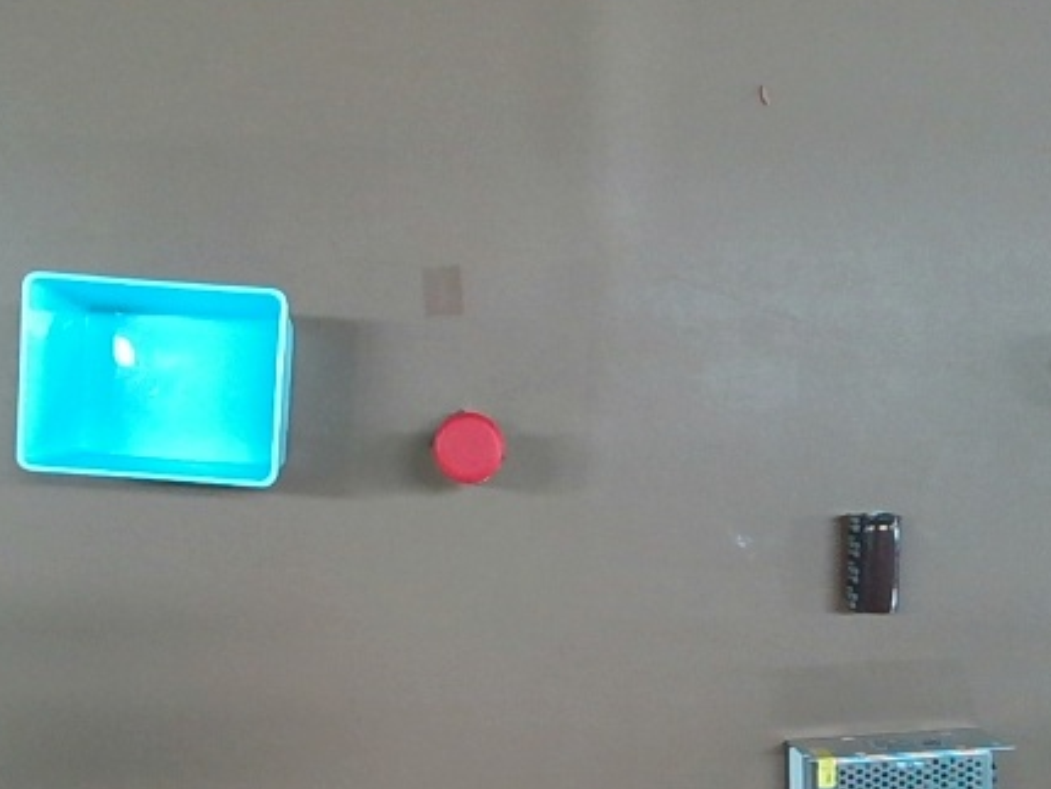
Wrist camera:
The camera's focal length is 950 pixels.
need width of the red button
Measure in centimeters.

3.9 cm

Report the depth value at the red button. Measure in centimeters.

51.8 cm

